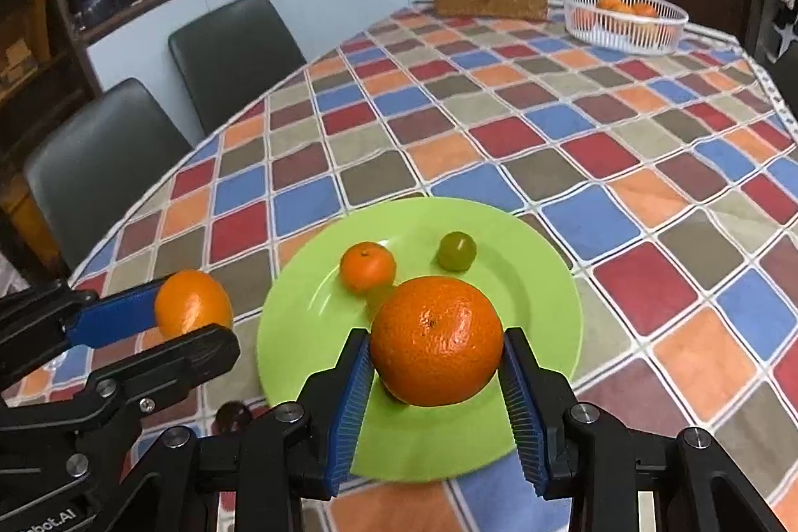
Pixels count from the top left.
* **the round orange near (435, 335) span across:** 4 centimetres.
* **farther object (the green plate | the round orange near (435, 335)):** The green plate.
